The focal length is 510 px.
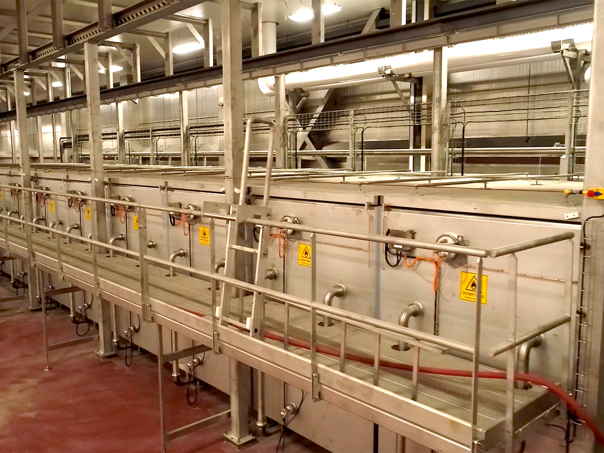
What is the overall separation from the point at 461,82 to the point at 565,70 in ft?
5.37

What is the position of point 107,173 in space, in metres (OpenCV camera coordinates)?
(-2.57, -0.70, 6.65)

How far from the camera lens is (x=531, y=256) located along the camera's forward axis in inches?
94.3

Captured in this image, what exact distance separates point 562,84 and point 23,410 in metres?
7.70

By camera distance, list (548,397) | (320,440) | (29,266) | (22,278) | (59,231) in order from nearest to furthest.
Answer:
1. (548,397)
2. (320,440)
3. (59,231)
4. (29,266)
5. (22,278)

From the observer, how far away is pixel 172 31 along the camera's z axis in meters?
10.4

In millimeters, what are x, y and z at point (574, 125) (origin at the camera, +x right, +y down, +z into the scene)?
(2696, -998, 5039)

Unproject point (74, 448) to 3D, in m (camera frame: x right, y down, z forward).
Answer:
(-1.92, 1.88, 4.25)

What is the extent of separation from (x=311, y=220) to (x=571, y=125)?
286cm

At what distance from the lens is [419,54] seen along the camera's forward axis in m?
6.84

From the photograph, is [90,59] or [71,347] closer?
[90,59]

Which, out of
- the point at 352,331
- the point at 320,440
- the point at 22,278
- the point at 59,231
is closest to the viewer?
the point at 352,331

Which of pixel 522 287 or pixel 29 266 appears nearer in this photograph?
pixel 522 287

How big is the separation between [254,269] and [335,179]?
3.68 ft

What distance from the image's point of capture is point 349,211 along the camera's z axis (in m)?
3.12

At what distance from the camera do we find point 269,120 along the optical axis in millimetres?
3016

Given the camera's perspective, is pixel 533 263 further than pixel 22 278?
No

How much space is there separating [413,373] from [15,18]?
9.64 meters

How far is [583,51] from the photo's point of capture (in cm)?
543

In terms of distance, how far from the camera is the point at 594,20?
212 centimetres

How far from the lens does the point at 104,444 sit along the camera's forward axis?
14.1 ft

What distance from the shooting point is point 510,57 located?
6056mm

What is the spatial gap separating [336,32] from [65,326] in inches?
281
